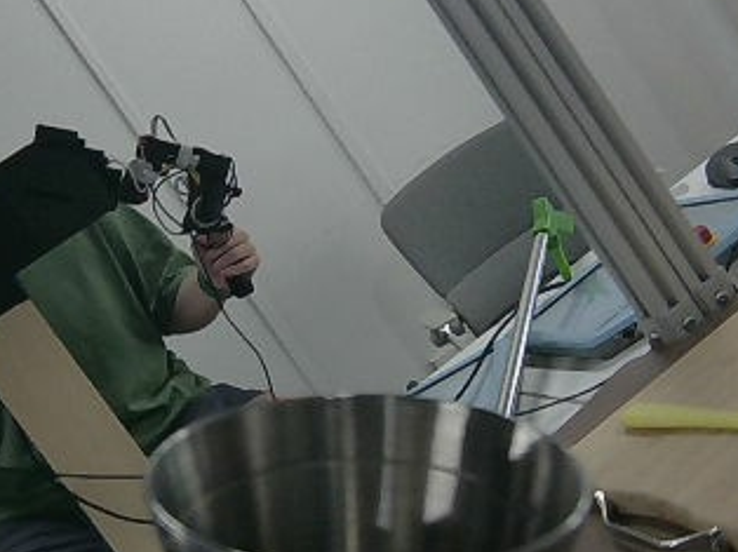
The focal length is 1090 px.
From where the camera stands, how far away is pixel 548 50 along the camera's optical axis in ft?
2.50

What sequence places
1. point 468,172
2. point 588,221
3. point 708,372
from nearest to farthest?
1. point 708,372
2. point 588,221
3. point 468,172

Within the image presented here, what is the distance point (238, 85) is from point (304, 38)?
0.21 metres

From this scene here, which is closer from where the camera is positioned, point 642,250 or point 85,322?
point 642,250

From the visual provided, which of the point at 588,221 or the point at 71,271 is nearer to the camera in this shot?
the point at 588,221

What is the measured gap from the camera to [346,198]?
2766mm

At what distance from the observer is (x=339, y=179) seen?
108.70 inches

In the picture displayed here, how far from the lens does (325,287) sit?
274.1cm

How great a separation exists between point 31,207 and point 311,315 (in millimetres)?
1508

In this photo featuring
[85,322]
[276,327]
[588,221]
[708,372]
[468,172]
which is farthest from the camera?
[276,327]

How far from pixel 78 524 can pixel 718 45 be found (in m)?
2.01

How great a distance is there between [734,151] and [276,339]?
4.758 feet

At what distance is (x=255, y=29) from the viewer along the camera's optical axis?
2.70 m

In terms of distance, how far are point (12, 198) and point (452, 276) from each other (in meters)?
1.37

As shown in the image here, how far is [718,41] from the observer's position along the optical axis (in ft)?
9.15

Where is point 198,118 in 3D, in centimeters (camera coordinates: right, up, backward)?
(-41.7, 38.6, -265.1)

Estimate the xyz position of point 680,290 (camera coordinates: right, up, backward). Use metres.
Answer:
(0.215, -0.010, -0.780)

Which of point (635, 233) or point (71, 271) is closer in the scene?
point (635, 233)

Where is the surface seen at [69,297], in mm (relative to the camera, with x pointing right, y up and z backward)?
(-471, -33, -1686)

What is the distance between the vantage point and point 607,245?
77.4cm

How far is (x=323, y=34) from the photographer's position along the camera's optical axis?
276.2cm

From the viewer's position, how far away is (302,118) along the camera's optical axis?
2.73 m

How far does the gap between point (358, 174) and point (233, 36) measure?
1.527 ft
